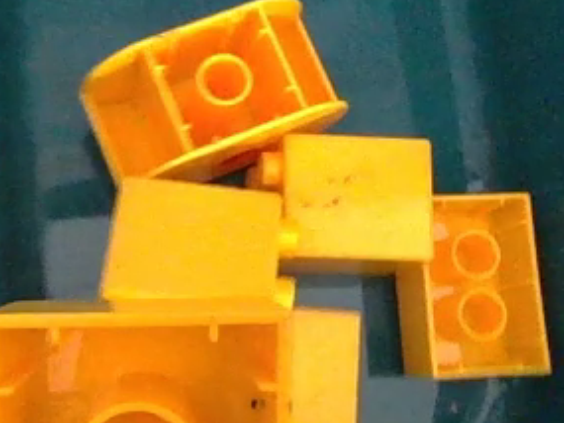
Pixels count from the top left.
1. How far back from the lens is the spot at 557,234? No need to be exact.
About 22 centimeters from the camera.
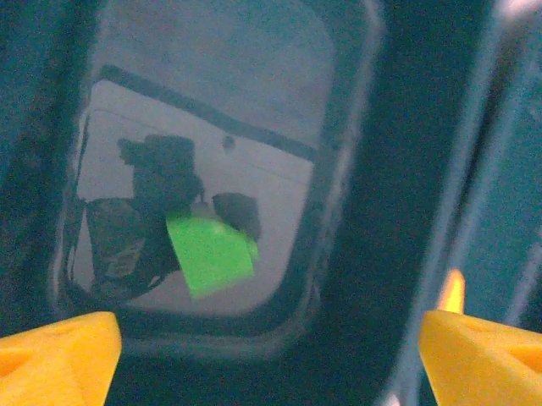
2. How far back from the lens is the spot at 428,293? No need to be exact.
About 14 centimeters from the camera.
